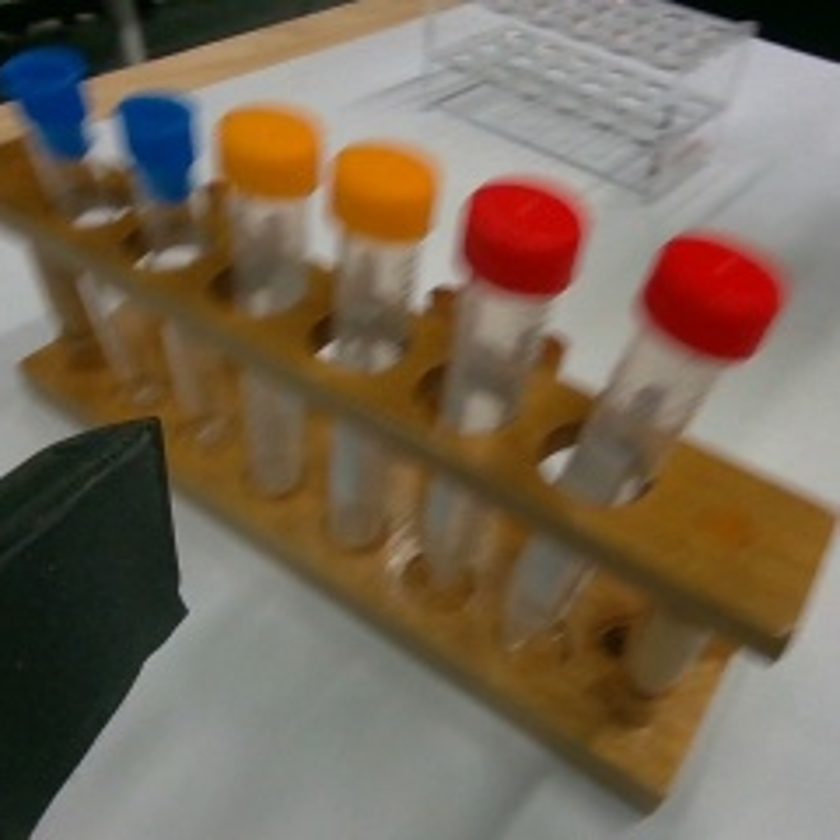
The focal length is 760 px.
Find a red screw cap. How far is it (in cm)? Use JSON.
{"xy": [712, 295], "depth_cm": 10.9}
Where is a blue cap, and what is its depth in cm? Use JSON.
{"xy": [155, 113], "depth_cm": 16.1}
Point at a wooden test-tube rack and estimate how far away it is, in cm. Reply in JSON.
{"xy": [705, 551], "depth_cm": 13.6}
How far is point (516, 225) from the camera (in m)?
0.122
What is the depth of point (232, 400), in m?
0.235
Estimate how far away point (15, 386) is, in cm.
26.8
